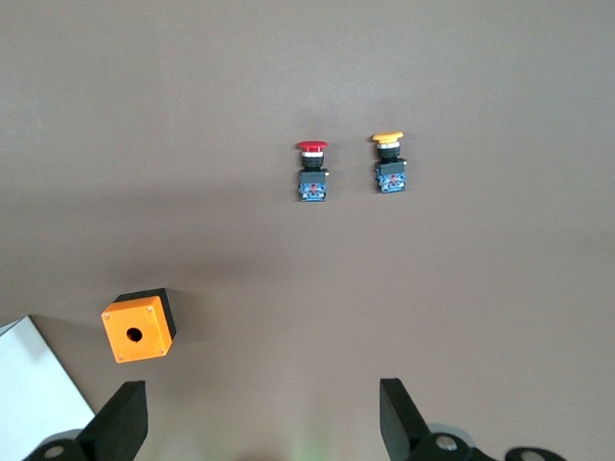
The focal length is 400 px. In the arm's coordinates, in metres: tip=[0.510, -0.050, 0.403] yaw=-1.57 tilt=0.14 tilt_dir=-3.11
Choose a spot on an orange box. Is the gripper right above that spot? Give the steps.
Orange box: pixel (139, 327)
Spot straight below the gripper: (277, 210)
Offset right in the picture: about -0.186 m
Offset up in the picture: about -0.146 m
Picture right, in the arm's axes = (cos(yaw), sin(yaw)) = (cos(-1.57), sin(-1.57)) = (0.001, -1.000)
Picture up, in the arm's axes = (-sin(yaw), cos(yaw)) = (1.000, 0.001)
Move = offset right * picture right + offset up * picture up = -0.186 * (0.001, -1.000) + (-0.146) * (1.000, 0.001) = (-0.146, 0.186) m
Goal = tip + move = (0.510, -0.050) + (-0.146, 0.186) = (0.364, 0.136) m
Length of the move = sqrt((-0.146)^2 + 0.186^2) = 0.236 m
Lined up (within 0.02 m)? 0.236 >= 0.02, so no
